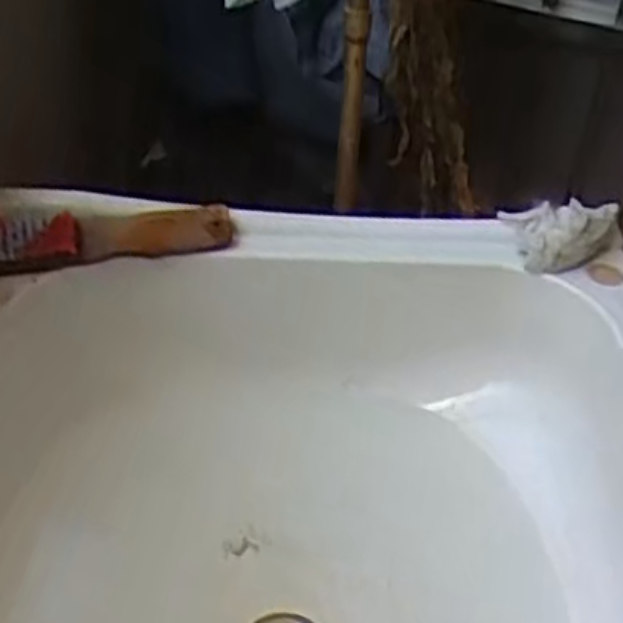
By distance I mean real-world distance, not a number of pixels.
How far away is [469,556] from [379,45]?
69.9cm

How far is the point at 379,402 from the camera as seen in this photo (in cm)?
84.5

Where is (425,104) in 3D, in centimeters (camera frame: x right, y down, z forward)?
(13.3, -24.3, 112.1)

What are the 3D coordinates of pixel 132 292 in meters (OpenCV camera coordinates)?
(-0.145, -0.016, 0.781)

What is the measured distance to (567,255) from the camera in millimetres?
795

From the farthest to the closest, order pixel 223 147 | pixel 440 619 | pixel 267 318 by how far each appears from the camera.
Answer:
pixel 223 147 > pixel 267 318 > pixel 440 619

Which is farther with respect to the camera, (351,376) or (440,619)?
(351,376)

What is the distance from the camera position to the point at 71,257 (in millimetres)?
759

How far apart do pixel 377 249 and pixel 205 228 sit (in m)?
0.15

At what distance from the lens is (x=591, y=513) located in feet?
2.56

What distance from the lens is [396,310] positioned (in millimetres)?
832

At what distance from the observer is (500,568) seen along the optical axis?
2.521 feet

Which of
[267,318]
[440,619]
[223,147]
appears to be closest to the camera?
[440,619]

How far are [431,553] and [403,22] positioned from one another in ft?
1.93

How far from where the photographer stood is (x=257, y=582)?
0.76m

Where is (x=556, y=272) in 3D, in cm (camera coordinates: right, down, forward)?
(20.4, -3.2, 79.7)

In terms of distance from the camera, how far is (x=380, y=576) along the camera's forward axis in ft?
2.54

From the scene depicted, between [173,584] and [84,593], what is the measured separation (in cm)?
6.9

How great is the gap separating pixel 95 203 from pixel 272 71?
0.54m

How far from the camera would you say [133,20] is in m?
1.23

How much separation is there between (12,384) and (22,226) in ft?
0.40

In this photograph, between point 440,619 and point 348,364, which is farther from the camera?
point 348,364
